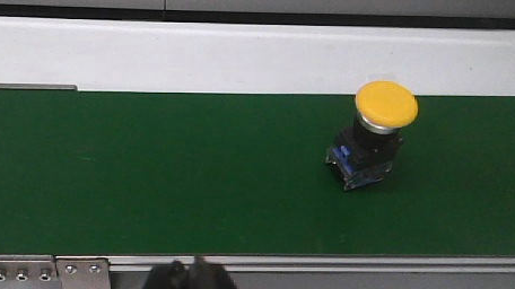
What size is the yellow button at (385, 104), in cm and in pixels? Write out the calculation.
True span ≈ 3.7 cm
Edges: (356, 104), (417, 104)
Span in the image = 417 - 356 = 61 px
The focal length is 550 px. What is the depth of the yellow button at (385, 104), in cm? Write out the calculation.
Depth = focal length * true span / span in the image = 550 * 3.7 / 61 = 33.4 cm
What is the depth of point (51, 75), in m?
0.546
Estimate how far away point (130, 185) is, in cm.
38.9
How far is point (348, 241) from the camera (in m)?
0.370
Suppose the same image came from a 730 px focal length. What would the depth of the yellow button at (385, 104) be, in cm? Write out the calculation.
Depth = focal length * true span / span in the image = 730 * 3.7 / 61 = 44.3 cm
